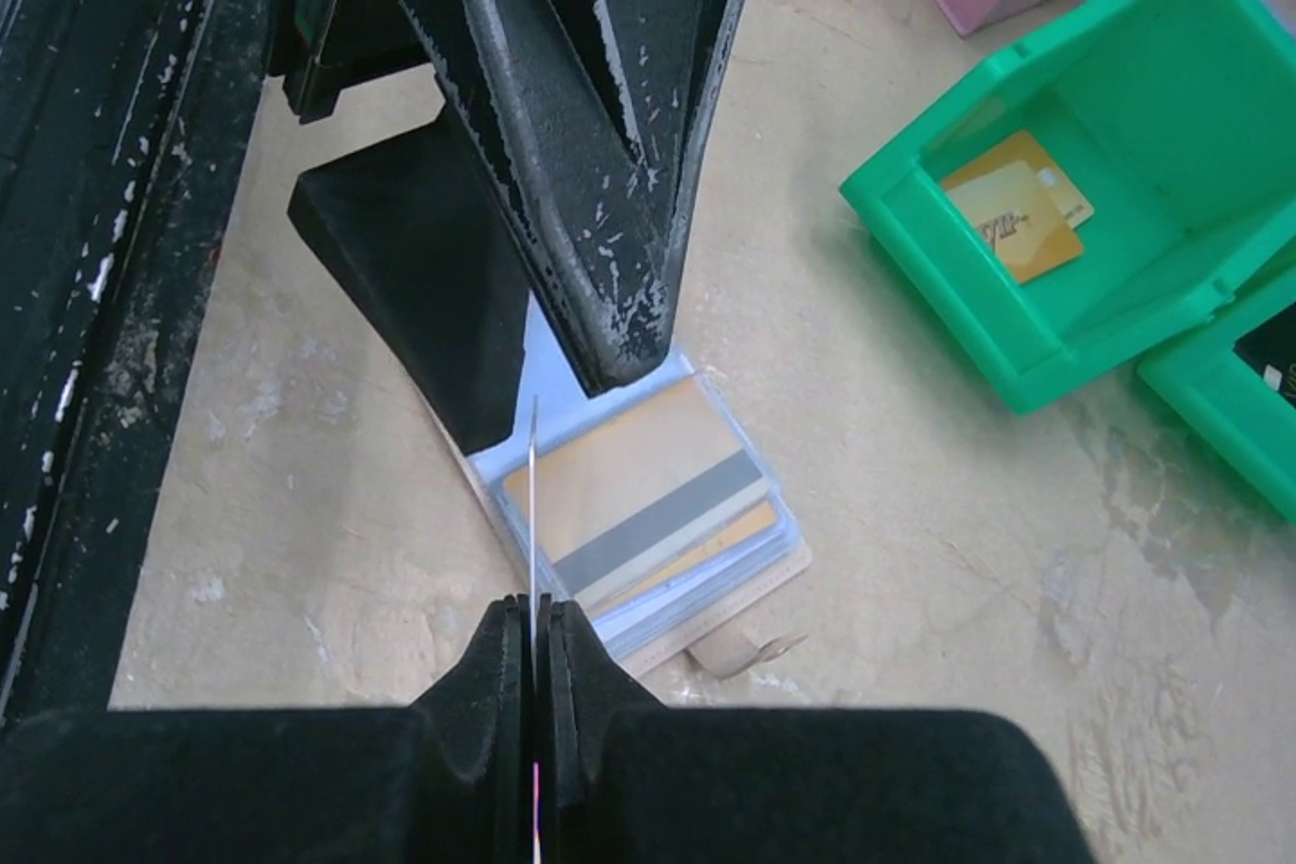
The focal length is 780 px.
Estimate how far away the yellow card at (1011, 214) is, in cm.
36.6
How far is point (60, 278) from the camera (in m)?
0.279
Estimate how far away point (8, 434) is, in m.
0.262
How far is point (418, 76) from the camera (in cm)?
33.2
